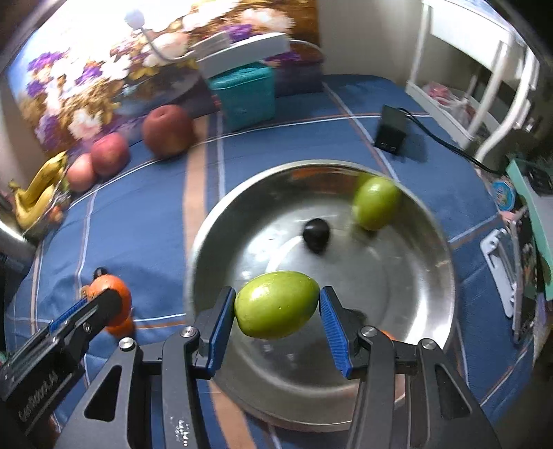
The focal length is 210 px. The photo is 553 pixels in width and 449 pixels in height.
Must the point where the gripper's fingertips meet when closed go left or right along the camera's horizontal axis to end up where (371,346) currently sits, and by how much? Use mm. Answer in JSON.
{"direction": "right", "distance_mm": 36}

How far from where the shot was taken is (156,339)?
0.170 meters

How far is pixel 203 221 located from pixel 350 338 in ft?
0.606

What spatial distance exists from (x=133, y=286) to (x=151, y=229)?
0.232 ft

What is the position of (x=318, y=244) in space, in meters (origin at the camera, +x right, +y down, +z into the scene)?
(0.037, 0.006, 0.183)

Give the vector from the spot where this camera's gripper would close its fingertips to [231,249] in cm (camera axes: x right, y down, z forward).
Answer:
(-4.2, -2.5, 6.6)

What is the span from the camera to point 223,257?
189 millimetres

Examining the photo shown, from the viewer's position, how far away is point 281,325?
4.18 inches

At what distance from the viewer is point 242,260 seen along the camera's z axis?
19.8 cm

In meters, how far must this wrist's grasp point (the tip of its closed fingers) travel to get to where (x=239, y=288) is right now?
0.069

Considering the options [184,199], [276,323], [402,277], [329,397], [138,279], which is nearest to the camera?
[276,323]

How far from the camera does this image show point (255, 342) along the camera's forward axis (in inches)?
6.58

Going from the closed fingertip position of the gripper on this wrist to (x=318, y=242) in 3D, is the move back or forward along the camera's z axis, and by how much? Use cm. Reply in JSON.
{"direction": "forward", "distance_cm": 5.3}

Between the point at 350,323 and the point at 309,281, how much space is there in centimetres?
4.0

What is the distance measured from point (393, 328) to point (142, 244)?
10.97 inches

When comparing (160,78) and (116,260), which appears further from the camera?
(160,78)

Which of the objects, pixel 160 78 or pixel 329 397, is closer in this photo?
pixel 329 397

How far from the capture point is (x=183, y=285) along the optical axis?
0.625ft

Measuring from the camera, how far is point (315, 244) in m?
0.184

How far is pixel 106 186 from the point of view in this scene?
268 mm

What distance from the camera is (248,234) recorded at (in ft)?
0.670

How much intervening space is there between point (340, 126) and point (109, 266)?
1.212ft

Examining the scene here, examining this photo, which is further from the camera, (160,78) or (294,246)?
(160,78)

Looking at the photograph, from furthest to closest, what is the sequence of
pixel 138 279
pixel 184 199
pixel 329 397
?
1. pixel 184 199
2. pixel 138 279
3. pixel 329 397

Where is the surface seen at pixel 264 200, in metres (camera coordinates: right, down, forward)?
(-0.010, -0.036, 0.204)

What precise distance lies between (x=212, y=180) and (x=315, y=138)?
145 millimetres

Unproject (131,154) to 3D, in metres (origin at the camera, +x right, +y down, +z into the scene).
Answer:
(-0.258, -0.149, 0.295)
